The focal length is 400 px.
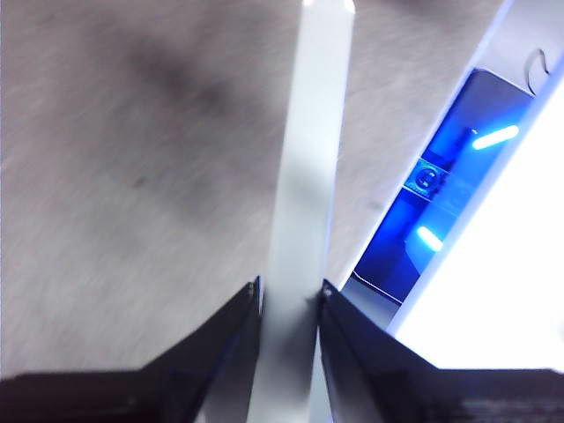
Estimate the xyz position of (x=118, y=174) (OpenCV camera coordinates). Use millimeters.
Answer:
(-115, -25, 272)

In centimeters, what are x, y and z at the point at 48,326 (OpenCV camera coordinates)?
(-17.4, 8.3, 29.0)

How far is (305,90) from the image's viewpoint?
122mm

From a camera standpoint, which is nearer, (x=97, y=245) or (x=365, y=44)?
(x=365, y=44)

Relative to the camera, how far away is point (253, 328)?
113 millimetres

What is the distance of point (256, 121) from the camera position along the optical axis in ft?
0.85

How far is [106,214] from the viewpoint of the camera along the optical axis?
0.28 meters

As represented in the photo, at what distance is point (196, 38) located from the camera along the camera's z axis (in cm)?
25.6

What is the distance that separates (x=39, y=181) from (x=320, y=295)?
0.808ft

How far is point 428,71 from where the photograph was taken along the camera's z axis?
0.25m

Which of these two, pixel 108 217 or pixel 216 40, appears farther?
pixel 108 217

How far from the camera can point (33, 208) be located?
28.1 cm

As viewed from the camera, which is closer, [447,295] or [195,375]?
[195,375]

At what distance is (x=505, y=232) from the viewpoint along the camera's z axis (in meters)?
0.26

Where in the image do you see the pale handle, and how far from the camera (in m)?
(308, 176), 0.119 m

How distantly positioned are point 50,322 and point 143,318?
69 millimetres

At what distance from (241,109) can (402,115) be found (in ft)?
0.34

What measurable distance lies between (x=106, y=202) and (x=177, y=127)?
0.07m
